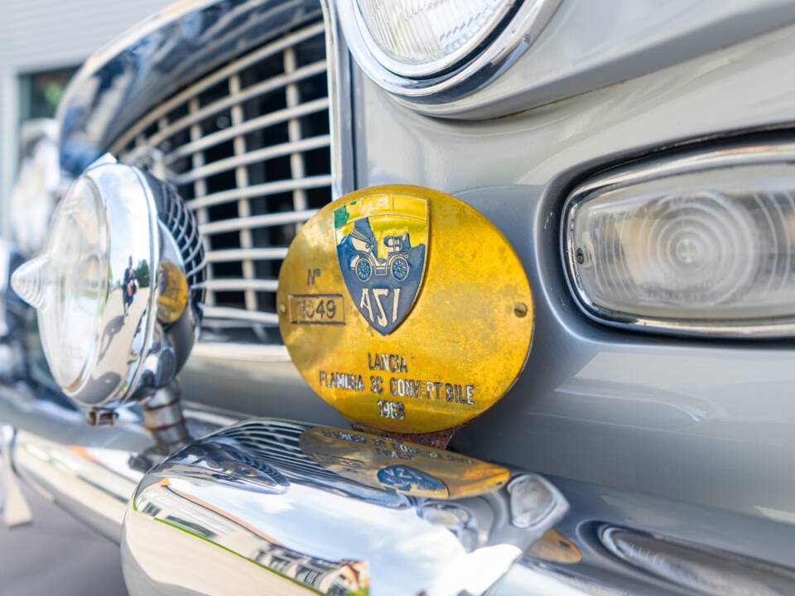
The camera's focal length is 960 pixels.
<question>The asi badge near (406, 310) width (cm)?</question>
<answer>Probably around 13.0 centimeters.</answer>
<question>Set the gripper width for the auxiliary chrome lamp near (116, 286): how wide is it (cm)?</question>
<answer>The auxiliary chrome lamp near (116, 286): about 13.6 centimeters.</answer>
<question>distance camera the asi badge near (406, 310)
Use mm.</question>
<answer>I'd estimate 477 millimeters.</answer>
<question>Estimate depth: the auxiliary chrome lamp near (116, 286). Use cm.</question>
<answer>Depth: 51.4 centimeters.</answer>
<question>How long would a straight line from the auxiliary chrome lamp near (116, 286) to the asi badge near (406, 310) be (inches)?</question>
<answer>Close to 6.3 inches.</answer>
